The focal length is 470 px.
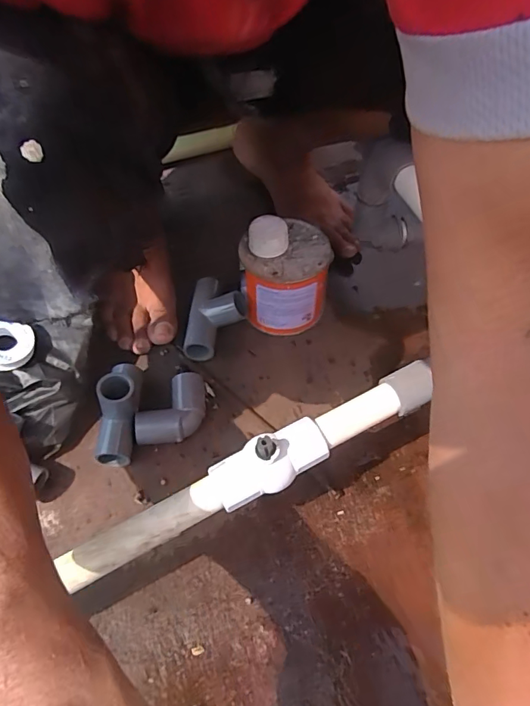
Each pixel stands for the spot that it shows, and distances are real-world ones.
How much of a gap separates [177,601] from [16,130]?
364 mm

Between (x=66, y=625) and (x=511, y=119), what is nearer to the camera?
(x=511, y=119)

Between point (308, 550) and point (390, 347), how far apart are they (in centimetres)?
24.8

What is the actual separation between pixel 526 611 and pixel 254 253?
0.416 metres

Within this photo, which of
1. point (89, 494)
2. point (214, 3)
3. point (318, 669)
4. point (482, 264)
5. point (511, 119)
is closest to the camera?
point (511, 119)

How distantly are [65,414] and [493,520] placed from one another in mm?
418

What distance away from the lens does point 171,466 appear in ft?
1.509

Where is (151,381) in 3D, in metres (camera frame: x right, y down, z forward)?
(-0.125, 0.032, 0.521)

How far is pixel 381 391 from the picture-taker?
378mm

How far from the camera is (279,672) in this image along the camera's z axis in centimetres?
36.5

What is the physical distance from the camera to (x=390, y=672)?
1.193ft

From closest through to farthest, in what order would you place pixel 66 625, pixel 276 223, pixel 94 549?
pixel 66 625, pixel 94 549, pixel 276 223

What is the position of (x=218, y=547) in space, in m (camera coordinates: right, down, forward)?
(-0.041, 0.172, 0.417)

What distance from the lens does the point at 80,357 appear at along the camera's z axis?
0.476m

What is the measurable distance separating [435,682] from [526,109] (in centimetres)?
40.2

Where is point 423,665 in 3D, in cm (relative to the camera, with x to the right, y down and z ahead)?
(12.3, 24.3, 36.6)

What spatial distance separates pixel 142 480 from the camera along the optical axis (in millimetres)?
453

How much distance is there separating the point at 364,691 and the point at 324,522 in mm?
127

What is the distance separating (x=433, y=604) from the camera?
1.288ft

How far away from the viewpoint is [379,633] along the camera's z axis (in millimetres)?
379

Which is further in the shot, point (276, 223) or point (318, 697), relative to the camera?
point (276, 223)

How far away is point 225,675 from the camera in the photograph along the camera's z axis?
14.30 inches
